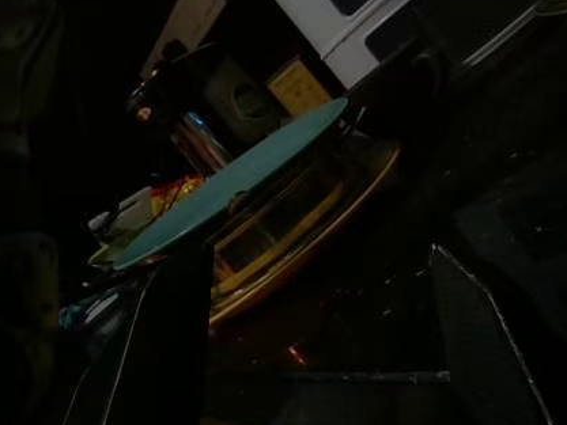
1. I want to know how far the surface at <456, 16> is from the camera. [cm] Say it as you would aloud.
Fifty-six centimetres.
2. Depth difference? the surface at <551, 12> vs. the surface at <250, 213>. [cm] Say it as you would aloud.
Eighteen centimetres.
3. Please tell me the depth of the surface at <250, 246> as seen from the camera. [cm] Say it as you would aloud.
Thirty-six centimetres.
